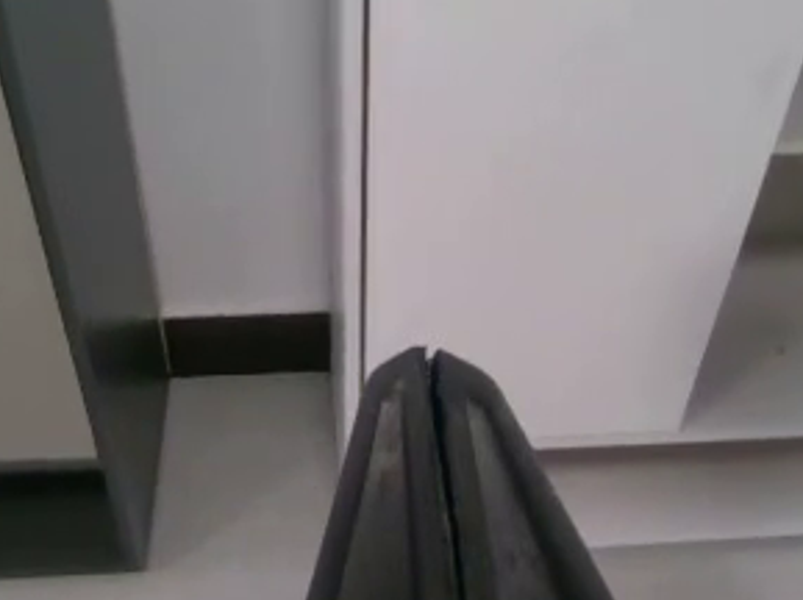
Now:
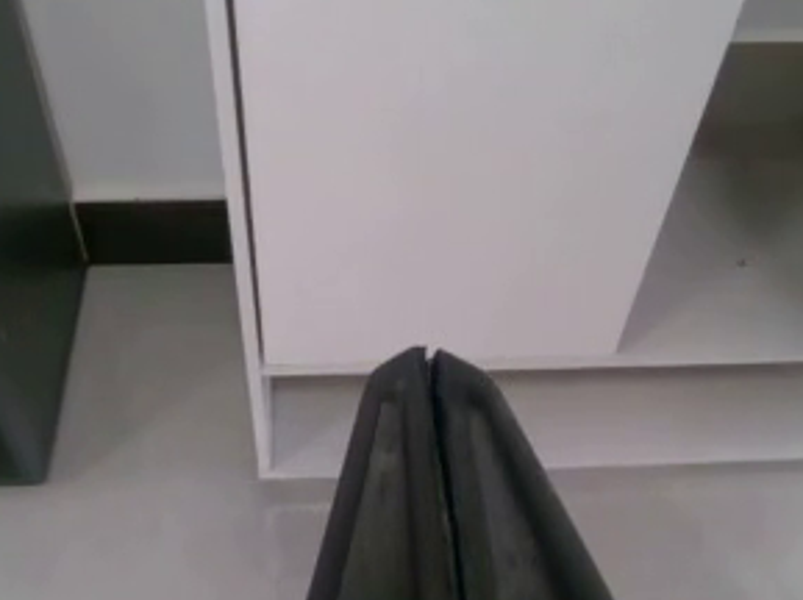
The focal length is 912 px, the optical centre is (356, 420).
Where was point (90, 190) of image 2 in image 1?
[179, 307]
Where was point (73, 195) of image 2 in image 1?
[162, 312]
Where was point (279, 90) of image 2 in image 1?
[394, 195]
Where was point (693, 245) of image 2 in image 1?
[737, 337]
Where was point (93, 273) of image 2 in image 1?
[176, 385]
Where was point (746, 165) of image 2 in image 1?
[775, 268]
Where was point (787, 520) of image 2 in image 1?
out of view
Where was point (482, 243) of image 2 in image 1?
[561, 327]
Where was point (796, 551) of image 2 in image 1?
out of view
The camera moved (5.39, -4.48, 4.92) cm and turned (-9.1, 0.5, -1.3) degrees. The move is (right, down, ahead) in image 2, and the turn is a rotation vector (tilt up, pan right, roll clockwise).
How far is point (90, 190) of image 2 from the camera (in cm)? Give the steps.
Match in image 1: (179, 307)
Lens distortion: small
Without the rotation = (179, 307) rotated by (9.1, -0.5, 1.3) degrees = (169, 151)
Parallax in x = 169 - 90 = 79 px
Pixels from centre = 169 - 356 = -187 px
Depth = (focal length * move right - pixels from centre * move ahead) / parallax = (912 * 5.39 - (-187) * 4.92) / 79 = (4915.68 - (-920.04)) / 79 = 5835.72 / 79 = 73.9 cm
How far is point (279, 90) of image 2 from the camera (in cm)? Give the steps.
Match in image 1: (394, 195)
Lens distortion: small
Without the rotation = (394, 195) rotated by (9.1, -0.5, 1.3) degrees = (395, 35)
Parallax in x = 395 - 279 = 116 px
Pixels from centre = 395 - 356 = 39 px
Depth = (focal length * move right - pixels from centre * move ahead) / parallax = (912 * 5.39 - 39 * 4.92) / 116 = (4915.68 - 191.88) / 116 = 4723.8 / 116 = 40.7 cm
